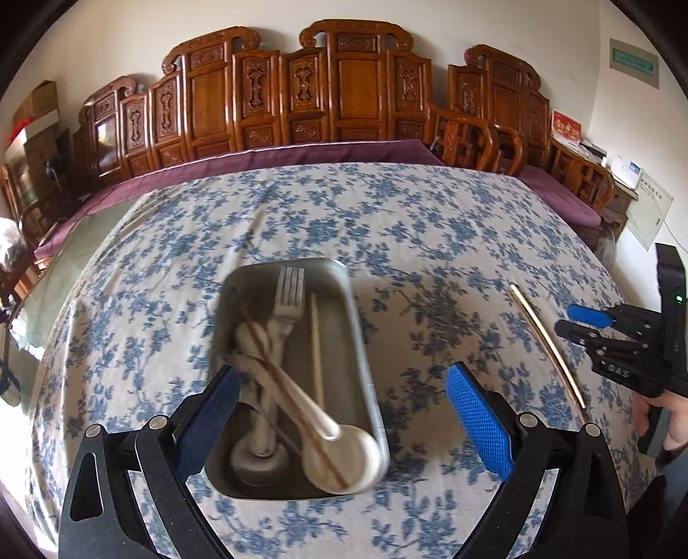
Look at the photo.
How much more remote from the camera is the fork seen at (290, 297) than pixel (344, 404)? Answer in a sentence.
The depth of the fork seen at (290, 297) exceeds that of pixel (344, 404) by 1.6 inches.
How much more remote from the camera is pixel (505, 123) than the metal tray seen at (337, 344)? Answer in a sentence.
The depth of pixel (505, 123) exceeds that of the metal tray seen at (337, 344) by 29.5 inches.
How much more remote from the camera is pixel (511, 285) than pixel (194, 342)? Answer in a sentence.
The depth of pixel (511, 285) exceeds that of pixel (194, 342) by 2.3 inches.
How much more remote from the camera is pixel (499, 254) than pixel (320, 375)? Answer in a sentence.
The depth of pixel (499, 254) exceeds that of pixel (320, 375) by 4.9 inches.
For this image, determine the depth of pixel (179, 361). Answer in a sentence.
The camera is separated from pixel (179, 361) by 9.2 inches.
